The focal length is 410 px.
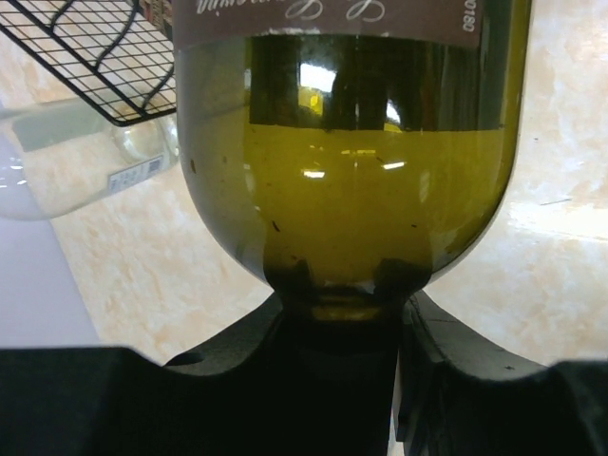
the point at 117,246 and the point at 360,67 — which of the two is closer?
the point at 360,67

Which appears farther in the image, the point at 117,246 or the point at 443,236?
the point at 117,246

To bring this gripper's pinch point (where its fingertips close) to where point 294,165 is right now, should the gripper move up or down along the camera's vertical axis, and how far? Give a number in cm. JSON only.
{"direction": "up", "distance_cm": 3.1}

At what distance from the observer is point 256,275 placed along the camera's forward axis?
102 mm

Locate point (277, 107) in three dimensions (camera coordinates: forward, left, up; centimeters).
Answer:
(7.8, 0.5, 2.3)

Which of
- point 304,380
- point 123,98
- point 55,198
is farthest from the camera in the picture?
point 55,198

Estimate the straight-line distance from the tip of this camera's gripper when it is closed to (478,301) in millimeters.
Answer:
243

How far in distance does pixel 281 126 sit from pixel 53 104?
0.352 metres

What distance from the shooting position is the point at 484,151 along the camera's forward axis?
3.23 inches

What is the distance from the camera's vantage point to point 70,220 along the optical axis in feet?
1.987

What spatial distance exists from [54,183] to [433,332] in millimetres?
341

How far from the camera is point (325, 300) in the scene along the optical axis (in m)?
0.096

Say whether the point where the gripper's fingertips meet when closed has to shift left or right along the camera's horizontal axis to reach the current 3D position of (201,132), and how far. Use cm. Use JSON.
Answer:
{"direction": "left", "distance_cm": 3.8}

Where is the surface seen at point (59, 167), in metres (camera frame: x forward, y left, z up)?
(0.339, 0.188, 0.047)

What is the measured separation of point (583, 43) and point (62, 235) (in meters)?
0.667

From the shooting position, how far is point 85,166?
1.156 ft

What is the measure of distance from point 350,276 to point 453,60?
0.048m

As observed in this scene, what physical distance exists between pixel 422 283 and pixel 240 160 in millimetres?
50

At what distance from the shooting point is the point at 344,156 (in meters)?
0.078

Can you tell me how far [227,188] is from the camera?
89 mm

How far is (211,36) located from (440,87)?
0.045m

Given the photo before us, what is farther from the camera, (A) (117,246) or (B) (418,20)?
(A) (117,246)

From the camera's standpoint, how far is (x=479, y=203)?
0.086 meters

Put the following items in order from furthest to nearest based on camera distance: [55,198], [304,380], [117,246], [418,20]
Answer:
1. [117,246]
2. [55,198]
3. [304,380]
4. [418,20]

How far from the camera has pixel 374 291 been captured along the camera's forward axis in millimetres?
92

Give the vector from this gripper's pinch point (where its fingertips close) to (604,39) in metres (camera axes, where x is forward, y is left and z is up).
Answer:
(0.080, -0.165, 0.134)

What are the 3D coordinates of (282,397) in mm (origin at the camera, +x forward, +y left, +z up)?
(97, 5, -40)
